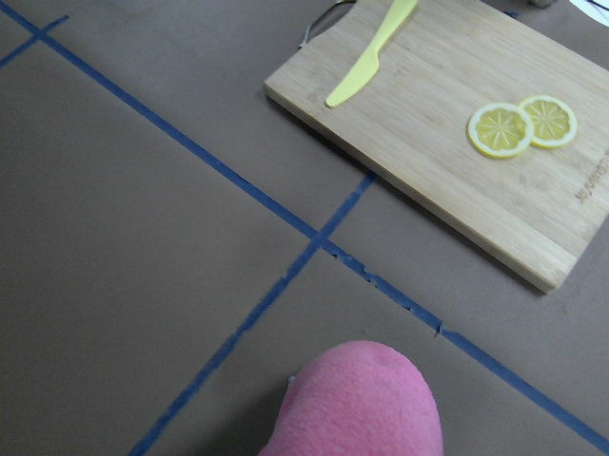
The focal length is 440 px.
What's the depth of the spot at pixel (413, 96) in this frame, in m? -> 0.439 m.
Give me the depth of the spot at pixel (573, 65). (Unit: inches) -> 17.7 in.
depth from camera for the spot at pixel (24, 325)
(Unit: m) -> 0.371 m.
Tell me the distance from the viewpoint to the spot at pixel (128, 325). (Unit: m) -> 0.371 m.
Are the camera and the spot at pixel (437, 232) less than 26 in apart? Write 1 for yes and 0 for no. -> 1
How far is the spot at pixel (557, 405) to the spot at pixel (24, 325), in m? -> 0.439 m.
